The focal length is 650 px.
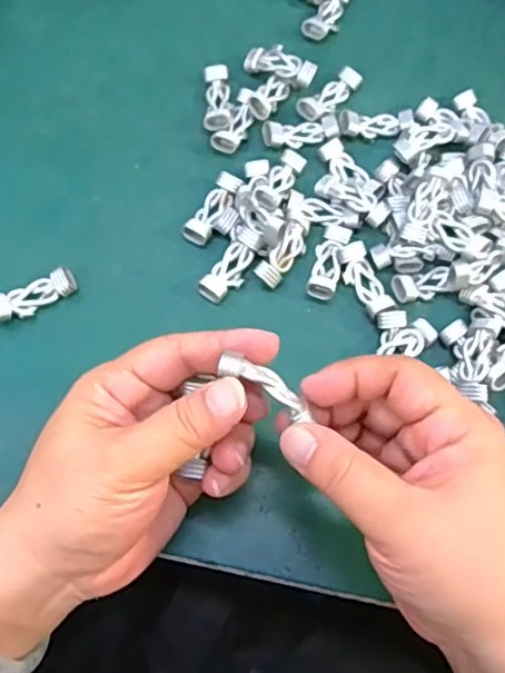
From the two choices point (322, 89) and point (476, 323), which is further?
point (322, 89)

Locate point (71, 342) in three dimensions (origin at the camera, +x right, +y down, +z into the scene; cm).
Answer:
(-9.4, 0.3, 34.1)

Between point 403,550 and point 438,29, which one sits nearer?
point 403,550

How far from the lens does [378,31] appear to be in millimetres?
408

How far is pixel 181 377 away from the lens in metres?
0.26

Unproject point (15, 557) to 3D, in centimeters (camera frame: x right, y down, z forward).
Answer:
(-8.6, 8.0, 23.6)

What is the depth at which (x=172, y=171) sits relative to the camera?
377 mm

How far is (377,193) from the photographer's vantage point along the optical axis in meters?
0.36

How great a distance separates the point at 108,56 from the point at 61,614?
0.32 meters

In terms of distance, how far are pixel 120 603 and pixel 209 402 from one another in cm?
16.6

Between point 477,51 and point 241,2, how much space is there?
0.503ft

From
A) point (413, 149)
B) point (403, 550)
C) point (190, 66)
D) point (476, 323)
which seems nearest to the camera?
point (403, 550)

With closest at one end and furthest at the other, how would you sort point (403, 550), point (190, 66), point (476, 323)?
1. point (403, 550)
2. point (476, 323)
3. point (190, 66)

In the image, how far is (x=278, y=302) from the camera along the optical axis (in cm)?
34.9

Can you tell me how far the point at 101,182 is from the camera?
0.37 metres

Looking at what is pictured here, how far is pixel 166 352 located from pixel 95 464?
0.05m

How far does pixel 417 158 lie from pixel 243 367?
0.621ft

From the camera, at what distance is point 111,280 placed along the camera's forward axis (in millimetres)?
353

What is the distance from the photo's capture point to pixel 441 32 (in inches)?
16.11

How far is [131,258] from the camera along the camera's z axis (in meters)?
0.36

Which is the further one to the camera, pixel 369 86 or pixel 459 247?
pixel 369 86

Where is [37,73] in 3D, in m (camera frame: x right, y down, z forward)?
(-0.132, -0.161, 0.404)

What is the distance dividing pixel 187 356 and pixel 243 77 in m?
0.22
